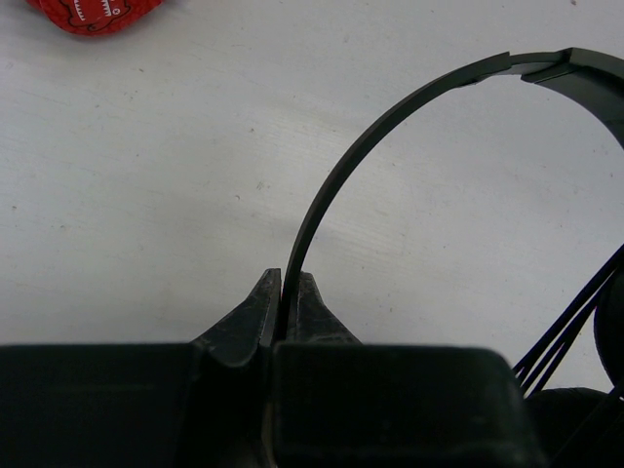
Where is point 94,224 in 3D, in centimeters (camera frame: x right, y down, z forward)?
(-15.2, -0.9, 27.5)

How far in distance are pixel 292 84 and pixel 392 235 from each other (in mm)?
151

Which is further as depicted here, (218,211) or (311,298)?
(218,211)

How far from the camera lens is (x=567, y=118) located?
368 mm

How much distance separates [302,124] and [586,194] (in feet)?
0.92

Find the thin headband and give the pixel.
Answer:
[390, 112]

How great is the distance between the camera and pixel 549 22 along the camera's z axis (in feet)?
1.23

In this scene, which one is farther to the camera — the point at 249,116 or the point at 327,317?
the point at 249,116

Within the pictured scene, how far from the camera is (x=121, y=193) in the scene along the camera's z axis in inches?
11.06

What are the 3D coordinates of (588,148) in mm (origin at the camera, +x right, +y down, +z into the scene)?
(277, -87, 369)

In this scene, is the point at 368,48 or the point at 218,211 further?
the point at 368,48

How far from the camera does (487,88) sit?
0.35 metres

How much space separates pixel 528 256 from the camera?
0.34 meters

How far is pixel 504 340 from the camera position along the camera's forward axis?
329mm

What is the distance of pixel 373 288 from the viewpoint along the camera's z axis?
31.1 cm

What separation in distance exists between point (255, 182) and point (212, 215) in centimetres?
4.3

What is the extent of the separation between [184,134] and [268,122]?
2.61 inches

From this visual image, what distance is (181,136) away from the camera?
294mm
